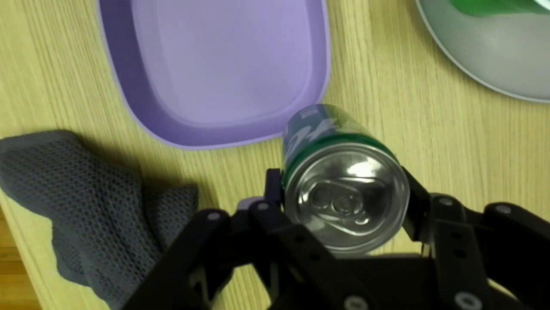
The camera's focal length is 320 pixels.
between the point at (259,273) and the point at (533,95) which is further from camera
the point at (533,95)
Quick one: depth of the point at (143,72)?
282 millimetres
Please tell me the depth of the point at (91,179) as seen from the camera.
265 millimetres
Estimate the real-world distance between the point at (91,179) and the point at (444,75).
313 millimetres
From where the camera is, is the point at (4,237) the more distant one compared to the point at (444,75)? True or false?
true
What's the range from the camera to the point at (537,52)?
263 millimetres
